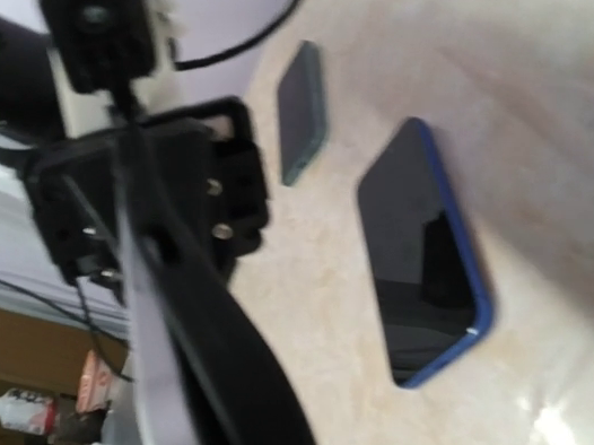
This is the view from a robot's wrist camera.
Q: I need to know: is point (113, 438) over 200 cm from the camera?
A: no
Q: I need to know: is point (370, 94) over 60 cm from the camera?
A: no
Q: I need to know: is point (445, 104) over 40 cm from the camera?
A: no
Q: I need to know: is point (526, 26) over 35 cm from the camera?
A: no
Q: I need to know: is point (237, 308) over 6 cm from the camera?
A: yes
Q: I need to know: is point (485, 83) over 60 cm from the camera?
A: no
